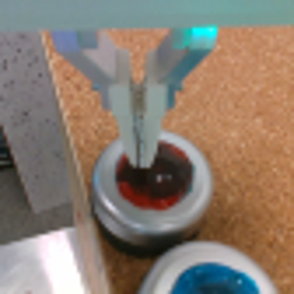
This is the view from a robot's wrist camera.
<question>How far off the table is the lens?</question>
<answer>It's 20.4 centimetres up.</answer>
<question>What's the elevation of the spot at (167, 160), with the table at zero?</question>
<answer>Its height is 4.7 centimetres.</answer>
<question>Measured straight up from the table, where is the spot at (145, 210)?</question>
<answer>It's 3.7 centimetres up.</answer>
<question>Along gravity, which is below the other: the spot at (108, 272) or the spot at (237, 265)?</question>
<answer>The spot at (108, 272) is lower.</answer>
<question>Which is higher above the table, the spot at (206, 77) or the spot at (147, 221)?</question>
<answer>It's the spot at (147, 221).</answer>
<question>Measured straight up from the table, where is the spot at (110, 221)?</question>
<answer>Its height is 2.6 centimetres.</answer>
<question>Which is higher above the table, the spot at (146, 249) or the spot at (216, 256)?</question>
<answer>The spot at (216, 256) is higher.</answer>
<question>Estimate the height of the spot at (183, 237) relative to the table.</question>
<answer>It's 2.3 centimetres up.</answer>
